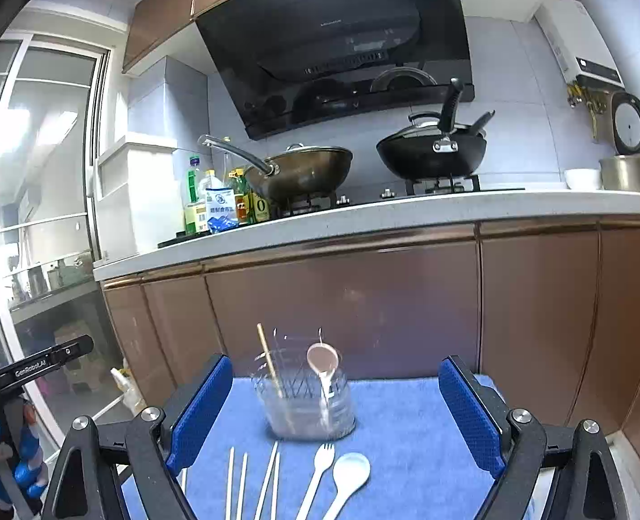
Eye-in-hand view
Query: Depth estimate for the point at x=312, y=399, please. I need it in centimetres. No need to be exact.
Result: 35
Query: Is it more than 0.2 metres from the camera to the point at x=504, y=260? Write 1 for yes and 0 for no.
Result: 1
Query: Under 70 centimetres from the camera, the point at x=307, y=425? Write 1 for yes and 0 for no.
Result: 1
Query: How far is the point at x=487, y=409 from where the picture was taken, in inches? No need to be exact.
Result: 3
